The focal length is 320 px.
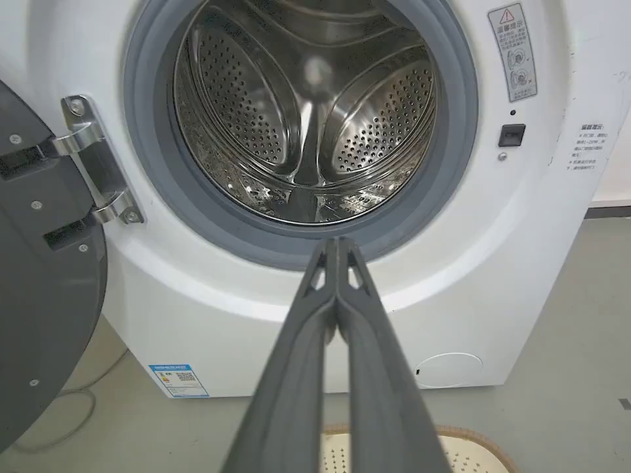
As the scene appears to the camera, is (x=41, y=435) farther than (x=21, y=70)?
Yes

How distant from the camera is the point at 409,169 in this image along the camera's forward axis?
1.282ft

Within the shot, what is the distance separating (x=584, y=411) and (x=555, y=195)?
0.459 meters

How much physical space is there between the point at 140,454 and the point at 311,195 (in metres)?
0.534

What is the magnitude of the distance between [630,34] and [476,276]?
0.274 metres

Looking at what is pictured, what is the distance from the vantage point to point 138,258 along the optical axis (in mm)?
406

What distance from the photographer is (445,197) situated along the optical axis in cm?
34.3

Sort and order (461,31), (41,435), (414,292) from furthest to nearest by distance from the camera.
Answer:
(41,435) > (414,292) > (461,31)

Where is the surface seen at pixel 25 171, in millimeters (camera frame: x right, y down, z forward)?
(-243, -55, 281)

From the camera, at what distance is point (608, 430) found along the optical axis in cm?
48.2

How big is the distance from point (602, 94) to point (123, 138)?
1.476 ft

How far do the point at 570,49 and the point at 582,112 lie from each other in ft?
0.192

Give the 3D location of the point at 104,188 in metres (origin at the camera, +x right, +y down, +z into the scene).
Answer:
(-0.226, -0.051, 0.359)

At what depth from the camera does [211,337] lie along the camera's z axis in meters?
0.485

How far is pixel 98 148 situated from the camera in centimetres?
33.3

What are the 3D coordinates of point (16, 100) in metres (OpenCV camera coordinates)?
(-0.243, -0.111, 0.268)

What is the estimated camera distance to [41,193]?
291 mm

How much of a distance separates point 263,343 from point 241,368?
8.6 cm

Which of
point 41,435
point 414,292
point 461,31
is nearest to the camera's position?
point 461,31

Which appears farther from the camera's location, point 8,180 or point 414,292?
point 414,292

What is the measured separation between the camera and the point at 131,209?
37.5cm

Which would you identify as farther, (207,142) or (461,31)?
(207,142)

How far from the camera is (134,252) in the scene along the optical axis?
40.4cm
